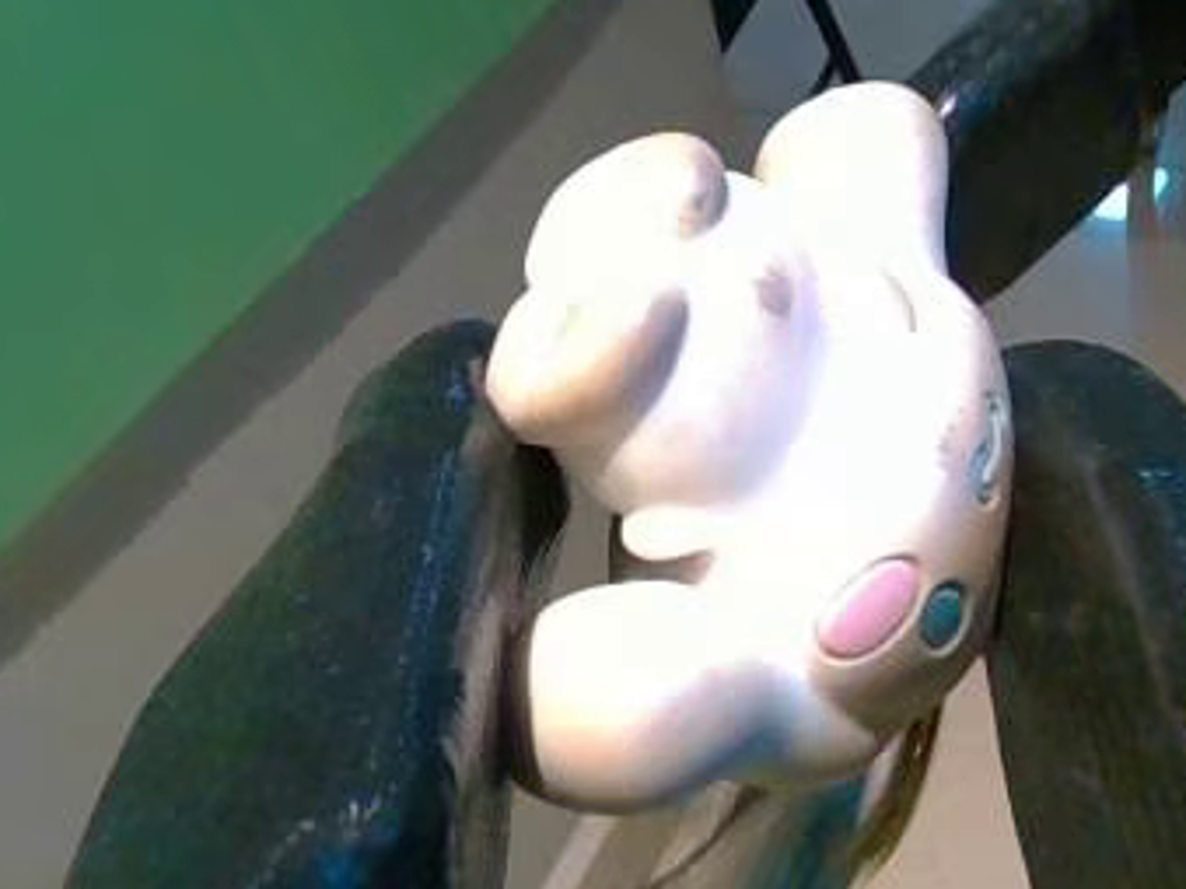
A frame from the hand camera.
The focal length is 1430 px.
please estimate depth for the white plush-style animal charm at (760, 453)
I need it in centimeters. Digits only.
8.4
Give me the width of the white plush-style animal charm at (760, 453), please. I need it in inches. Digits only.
1.1
